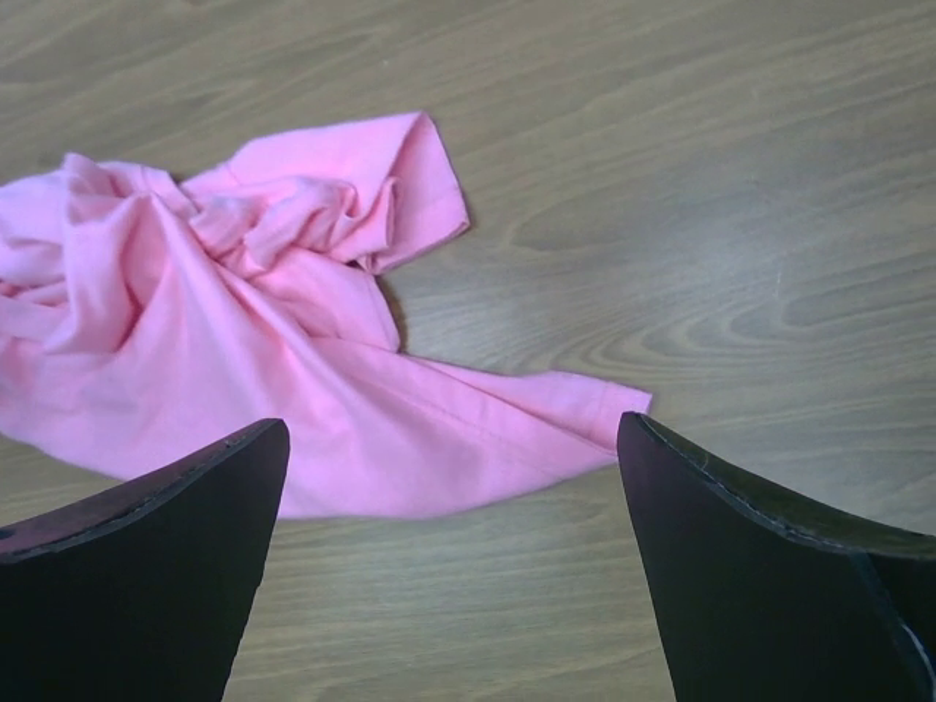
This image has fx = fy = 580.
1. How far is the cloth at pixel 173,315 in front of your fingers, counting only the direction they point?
The cloth at pixel 173,315: 6.1 inches.
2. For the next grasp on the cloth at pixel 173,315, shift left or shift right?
My answer: left.
